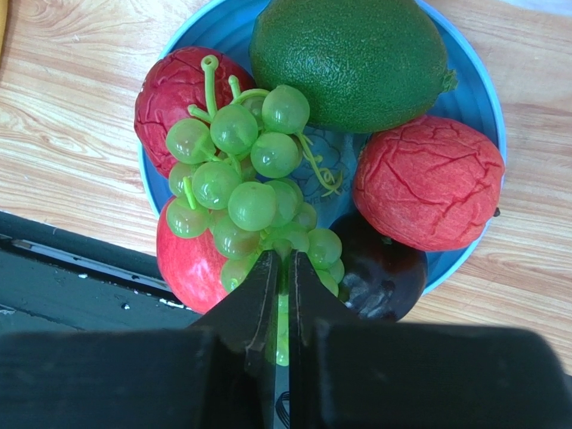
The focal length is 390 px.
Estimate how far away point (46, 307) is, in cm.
34.5
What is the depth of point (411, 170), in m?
0.164
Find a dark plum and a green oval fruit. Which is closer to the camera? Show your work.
Dark plum: at (379, 277), depth ≈ 19.6 cm
Green oval fruit: at (349, 59), depth ≈ 14.2 cm
Comparison: 14.2 < 19.6
Answer: green oval fruit
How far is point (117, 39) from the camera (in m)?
0.226
